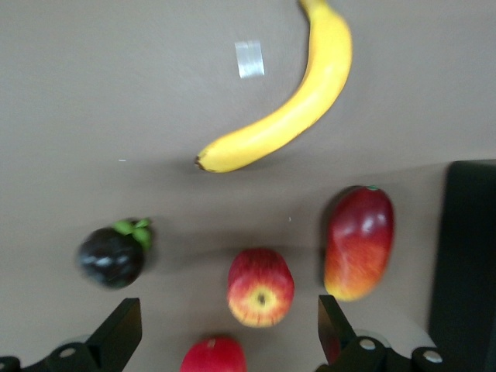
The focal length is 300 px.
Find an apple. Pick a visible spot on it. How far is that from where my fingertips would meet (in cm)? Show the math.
Where the fingertips would meet: at (231, 302), depth ~ 16.4 cm
Apple: at (261, 287), depth ~ 27.5 cm
Ahead = object depth - fingertip depth = 27.5 - 16.4 = 11.1 cm
Right of the fingertips ~ 2.1 cm
Down from the fingertips ~ 2.8 cm
Straight-line distance = sqrt(ahead**2 + right**2 + down**2) = sqrt(11.1**2 + 2.1**2 + 2.8**2) = 11.6 cm
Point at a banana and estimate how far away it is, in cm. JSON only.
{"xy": [287, 116], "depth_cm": 26.1}
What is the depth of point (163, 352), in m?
0.360
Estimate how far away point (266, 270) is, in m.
0.279
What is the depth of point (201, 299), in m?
0.344
